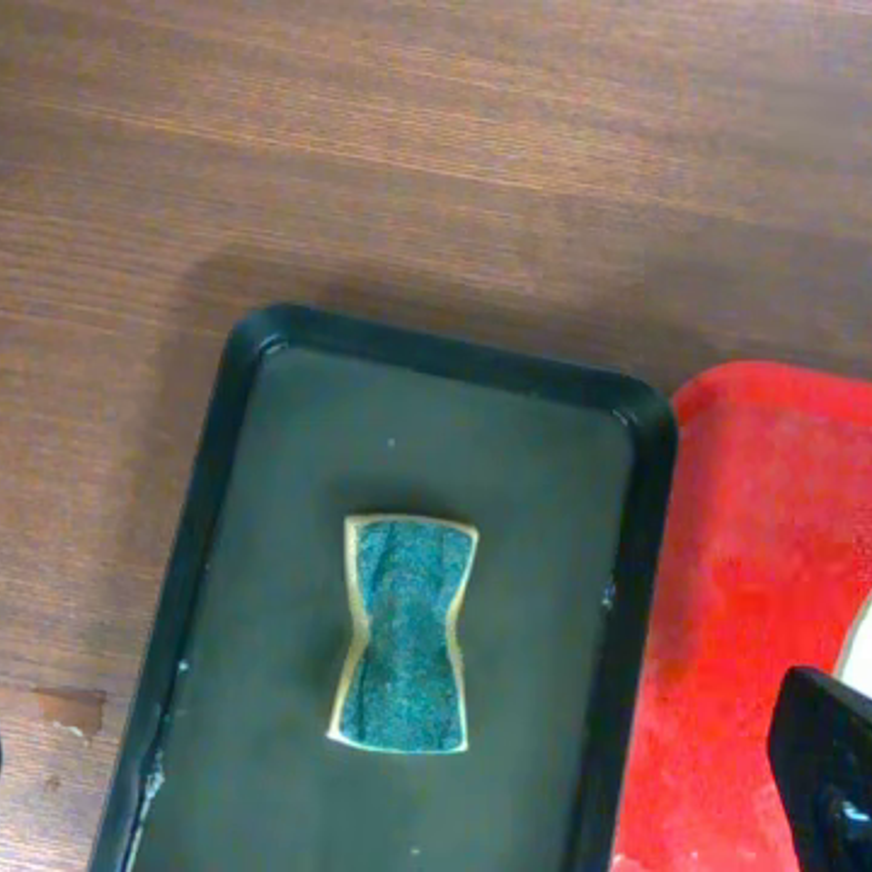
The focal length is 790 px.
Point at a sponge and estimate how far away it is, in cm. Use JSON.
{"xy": [400, 713], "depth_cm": 30.6}
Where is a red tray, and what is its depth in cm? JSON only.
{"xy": [832, 461], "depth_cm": 35.4}
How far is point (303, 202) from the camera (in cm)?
38.2
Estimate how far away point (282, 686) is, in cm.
33.4
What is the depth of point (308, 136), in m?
0.389
